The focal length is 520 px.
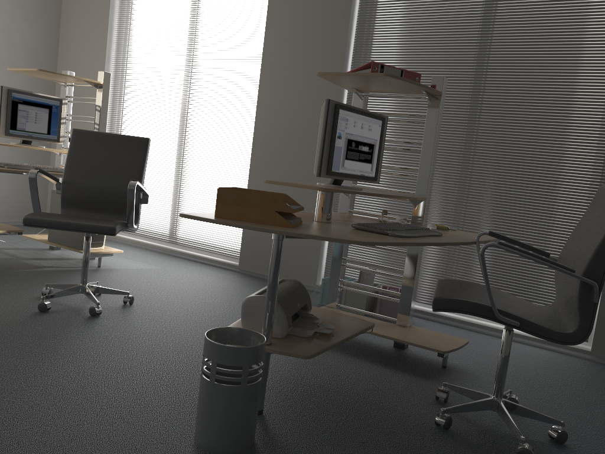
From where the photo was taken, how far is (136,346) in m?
2.58

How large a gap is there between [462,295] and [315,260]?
2.33 meters

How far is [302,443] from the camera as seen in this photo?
72.9 inches

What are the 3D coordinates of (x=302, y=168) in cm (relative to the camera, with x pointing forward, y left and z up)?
(433, 0, 48)

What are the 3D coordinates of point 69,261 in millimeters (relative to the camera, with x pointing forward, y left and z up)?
(4272, 1900, -282)

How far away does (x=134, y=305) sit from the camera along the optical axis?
3.26 metres

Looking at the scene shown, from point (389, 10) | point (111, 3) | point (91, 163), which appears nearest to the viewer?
point (91, 163)

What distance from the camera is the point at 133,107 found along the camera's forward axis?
5564 mm

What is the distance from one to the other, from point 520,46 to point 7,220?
5266 mm

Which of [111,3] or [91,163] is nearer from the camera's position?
[91,163]

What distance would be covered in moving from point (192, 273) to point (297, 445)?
2725mm

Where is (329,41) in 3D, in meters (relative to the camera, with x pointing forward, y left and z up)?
(4.18, -0.22, 1.48)

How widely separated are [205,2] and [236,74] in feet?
2.68

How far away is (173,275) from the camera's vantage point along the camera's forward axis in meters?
4.22

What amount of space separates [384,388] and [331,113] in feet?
4.34

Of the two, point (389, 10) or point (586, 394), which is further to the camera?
point (389, 10)

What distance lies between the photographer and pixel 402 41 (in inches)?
155

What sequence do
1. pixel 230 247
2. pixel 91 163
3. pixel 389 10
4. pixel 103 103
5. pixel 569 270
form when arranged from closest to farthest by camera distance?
1. pixel 569 270
2. pixel 91 163
3. pixel 389 10
4. pixel 103 103
5. pixel 230 247

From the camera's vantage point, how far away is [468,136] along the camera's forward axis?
12.2ft

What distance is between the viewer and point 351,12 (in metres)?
4.09

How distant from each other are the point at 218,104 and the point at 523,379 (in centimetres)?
355

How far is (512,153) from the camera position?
359 centimetres

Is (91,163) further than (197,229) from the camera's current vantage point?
No
